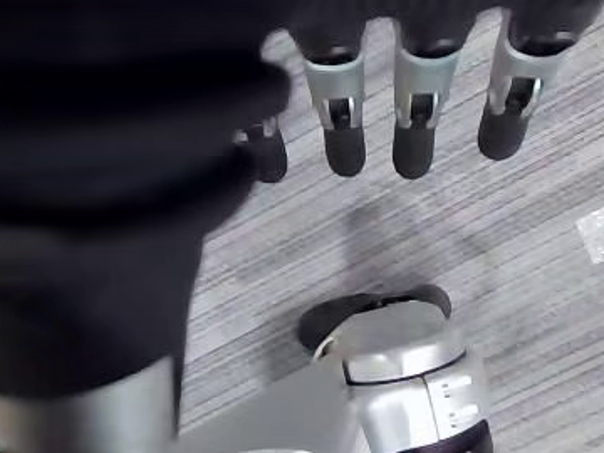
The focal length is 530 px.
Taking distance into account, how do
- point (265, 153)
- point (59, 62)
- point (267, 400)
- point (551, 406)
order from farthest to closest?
point (551, 406), point (267, 400), point (265, 153), point (59, 62)

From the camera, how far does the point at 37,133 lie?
49mm

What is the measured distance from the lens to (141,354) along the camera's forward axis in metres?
0.065

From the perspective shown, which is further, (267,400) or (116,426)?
(267,400)

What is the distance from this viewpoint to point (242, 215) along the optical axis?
0.658 m

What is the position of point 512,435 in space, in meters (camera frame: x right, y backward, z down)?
(0.241, -0.582, 0.239)

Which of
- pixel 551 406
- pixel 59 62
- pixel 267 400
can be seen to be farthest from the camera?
pixel 551 406

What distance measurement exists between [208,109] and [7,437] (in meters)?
0.044

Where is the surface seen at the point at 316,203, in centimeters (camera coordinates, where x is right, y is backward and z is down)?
(1.8, -64.2, -2.7)

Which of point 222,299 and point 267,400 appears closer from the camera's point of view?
point 267,400

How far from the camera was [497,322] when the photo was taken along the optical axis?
0.593 m

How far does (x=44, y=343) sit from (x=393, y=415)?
269 millimetres

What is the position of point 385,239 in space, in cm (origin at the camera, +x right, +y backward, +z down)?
(9.9, -62.4, 1.5)

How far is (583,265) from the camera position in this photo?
1.903 feet

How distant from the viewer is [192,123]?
0.195ft

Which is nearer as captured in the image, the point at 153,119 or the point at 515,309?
the point at 153,119

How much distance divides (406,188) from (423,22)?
0.533m

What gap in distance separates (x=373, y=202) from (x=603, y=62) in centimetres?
29.8

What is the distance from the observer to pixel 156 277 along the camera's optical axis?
0.063 m

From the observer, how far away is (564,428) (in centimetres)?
57.2

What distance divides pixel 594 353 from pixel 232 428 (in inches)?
19.48

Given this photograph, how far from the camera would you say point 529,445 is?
57.8 cm

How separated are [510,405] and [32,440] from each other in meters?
0.615
